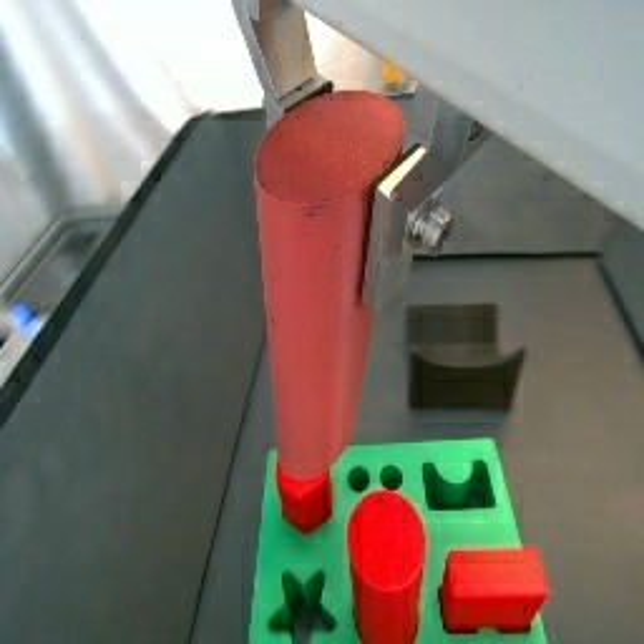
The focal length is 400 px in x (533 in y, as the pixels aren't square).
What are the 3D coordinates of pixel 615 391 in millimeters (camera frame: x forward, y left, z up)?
(462, -356, -59)

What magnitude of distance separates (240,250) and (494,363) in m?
0.38

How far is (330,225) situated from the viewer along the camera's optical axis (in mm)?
114

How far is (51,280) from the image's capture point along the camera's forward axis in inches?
32.32

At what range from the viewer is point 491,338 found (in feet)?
1.70

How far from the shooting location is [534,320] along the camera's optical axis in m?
0.54

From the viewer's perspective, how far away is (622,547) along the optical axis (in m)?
0.37

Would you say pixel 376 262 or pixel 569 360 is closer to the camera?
pixel 376 262

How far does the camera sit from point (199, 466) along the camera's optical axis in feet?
1.43

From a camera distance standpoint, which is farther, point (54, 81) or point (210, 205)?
point (54, 81)

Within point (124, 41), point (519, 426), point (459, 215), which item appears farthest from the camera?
point (124, 41)

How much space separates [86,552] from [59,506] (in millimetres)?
37

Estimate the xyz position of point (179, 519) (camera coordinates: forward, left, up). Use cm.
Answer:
(39.9, 13.7, -14.9)

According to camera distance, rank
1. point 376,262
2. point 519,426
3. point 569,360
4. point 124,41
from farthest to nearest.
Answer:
1. point 124,41
2. point 569,360
3. point 519,426
4. point 376,262

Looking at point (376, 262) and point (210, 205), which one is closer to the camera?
point (376, 262)

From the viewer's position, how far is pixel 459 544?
0.34 meters

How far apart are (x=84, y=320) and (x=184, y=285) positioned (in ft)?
0.43

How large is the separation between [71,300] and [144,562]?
0.22 metres

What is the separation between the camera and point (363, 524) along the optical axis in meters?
0.26

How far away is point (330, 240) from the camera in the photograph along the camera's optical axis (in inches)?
4.62

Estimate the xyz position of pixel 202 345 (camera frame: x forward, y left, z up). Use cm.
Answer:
(49.6, 14.1, -2.0)

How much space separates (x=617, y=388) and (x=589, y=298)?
4.95 inches

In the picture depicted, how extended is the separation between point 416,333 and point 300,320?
16.48 inches
